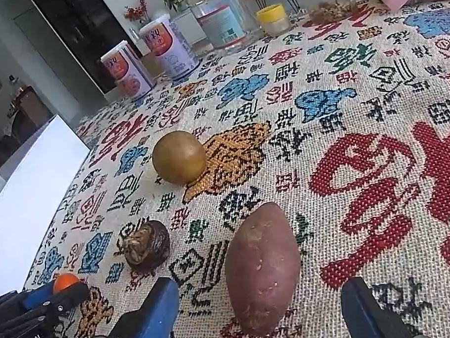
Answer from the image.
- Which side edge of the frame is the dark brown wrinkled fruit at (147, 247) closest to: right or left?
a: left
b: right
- a
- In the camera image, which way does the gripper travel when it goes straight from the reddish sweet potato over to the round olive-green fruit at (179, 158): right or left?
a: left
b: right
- a
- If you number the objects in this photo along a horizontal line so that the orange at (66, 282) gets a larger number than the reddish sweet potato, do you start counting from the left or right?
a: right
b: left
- a
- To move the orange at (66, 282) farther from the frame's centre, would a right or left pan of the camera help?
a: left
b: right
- b
